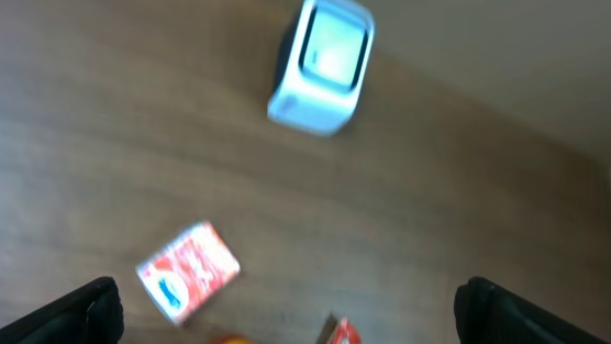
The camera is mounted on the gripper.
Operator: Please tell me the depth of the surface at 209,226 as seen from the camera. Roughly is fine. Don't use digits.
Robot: thirty-two centimetres
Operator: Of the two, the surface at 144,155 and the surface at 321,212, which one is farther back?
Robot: the surface at 321,212
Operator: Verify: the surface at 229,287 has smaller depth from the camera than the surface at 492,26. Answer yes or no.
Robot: yes
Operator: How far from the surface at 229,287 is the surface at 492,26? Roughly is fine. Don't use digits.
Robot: forty-four centimetres
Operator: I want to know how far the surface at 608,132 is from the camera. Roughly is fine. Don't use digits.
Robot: sixty-five centimetres
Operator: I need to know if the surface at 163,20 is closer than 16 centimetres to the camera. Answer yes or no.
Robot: no
